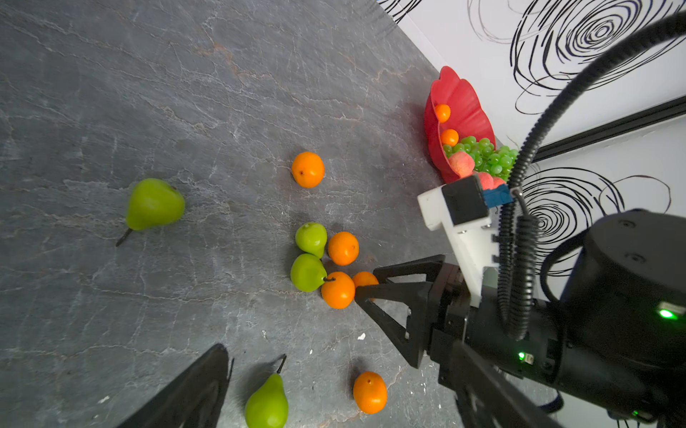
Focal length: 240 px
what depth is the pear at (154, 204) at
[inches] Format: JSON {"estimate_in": 6.0}
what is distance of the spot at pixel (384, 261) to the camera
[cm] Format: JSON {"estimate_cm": 31.0}
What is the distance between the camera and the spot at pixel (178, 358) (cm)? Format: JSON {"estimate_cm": 16.6}
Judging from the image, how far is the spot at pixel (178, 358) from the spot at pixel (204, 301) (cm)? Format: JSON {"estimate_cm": 3.7}
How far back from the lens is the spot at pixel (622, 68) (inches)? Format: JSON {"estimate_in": 20.9}
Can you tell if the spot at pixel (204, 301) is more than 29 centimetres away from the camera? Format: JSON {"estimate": false}
